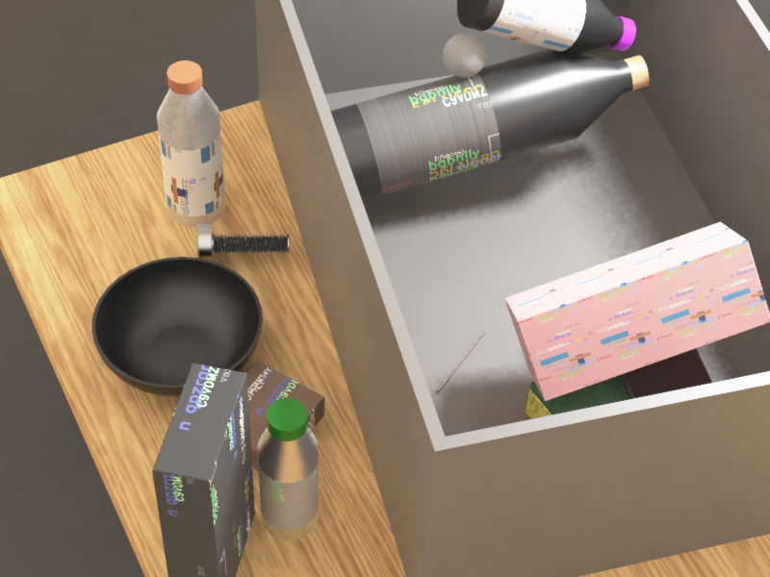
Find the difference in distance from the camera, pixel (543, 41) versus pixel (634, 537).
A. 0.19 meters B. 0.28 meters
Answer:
A
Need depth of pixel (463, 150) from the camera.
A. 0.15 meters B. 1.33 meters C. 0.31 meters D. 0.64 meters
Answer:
B
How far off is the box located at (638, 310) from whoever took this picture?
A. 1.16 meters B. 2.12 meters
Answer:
A
